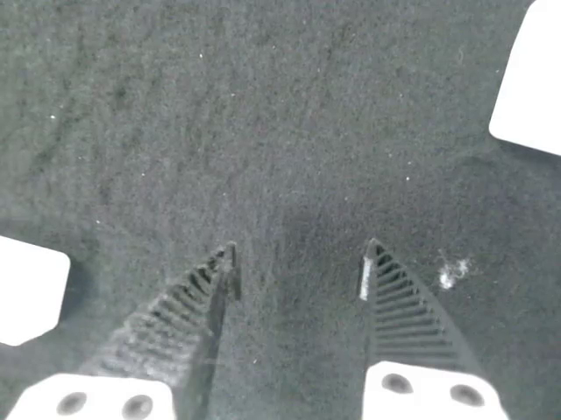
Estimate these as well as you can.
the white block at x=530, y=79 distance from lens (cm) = 13.7
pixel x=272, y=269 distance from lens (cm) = 14.4
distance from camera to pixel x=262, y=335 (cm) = 14.5
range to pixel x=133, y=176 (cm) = 14.8
